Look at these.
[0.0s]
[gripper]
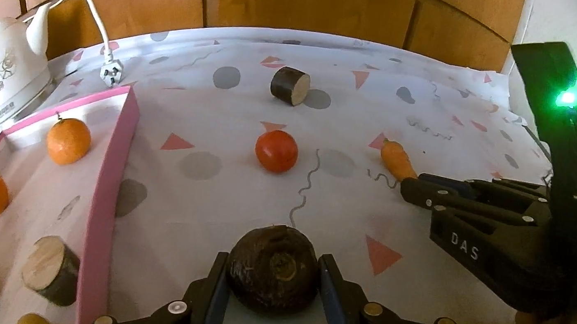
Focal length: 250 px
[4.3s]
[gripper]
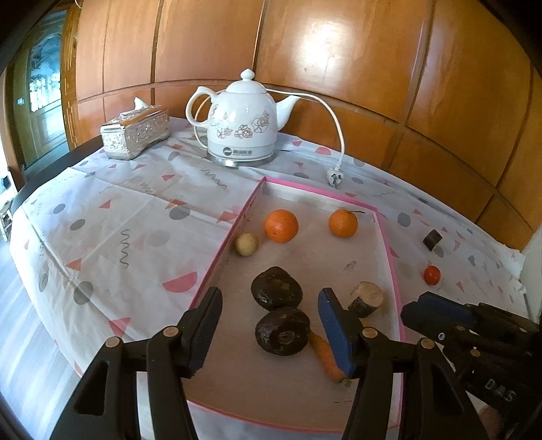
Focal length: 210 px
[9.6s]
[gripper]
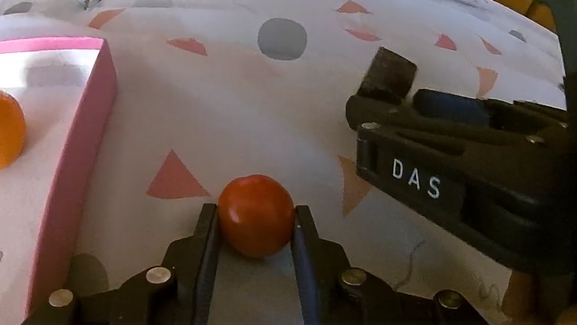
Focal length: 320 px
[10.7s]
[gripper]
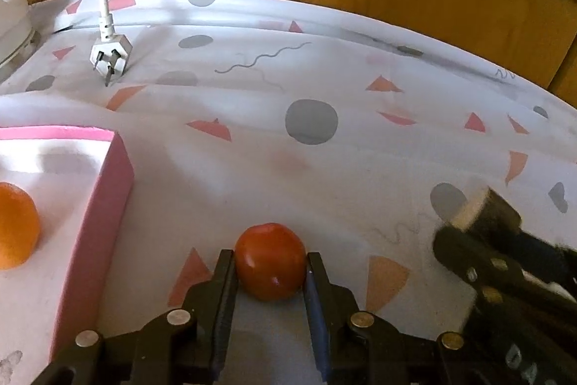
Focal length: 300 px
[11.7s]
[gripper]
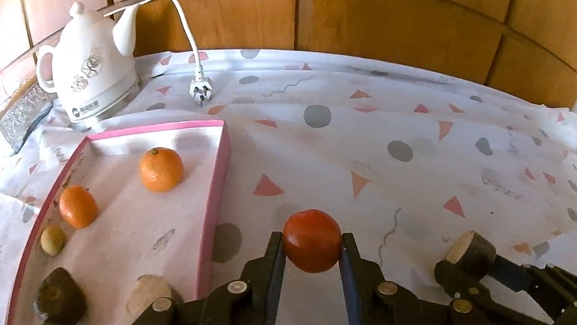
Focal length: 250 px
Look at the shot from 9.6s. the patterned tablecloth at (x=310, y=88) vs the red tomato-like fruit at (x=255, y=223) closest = red tomato-like fruit
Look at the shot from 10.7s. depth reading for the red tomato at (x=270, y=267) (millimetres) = 107
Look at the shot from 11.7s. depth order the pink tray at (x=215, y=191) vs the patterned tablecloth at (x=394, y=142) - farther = patterned tablecloth
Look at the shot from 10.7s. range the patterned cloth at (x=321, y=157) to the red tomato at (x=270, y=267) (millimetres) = 81
